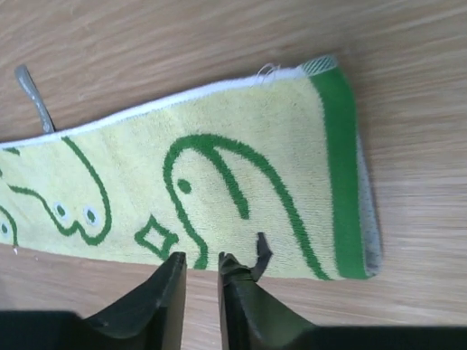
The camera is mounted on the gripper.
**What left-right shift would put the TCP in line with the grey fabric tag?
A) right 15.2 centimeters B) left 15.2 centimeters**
B

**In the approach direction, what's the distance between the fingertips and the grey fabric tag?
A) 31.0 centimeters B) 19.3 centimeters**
B

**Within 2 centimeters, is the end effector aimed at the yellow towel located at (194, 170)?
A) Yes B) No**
B

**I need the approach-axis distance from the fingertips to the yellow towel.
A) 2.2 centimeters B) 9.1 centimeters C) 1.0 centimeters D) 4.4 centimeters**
B

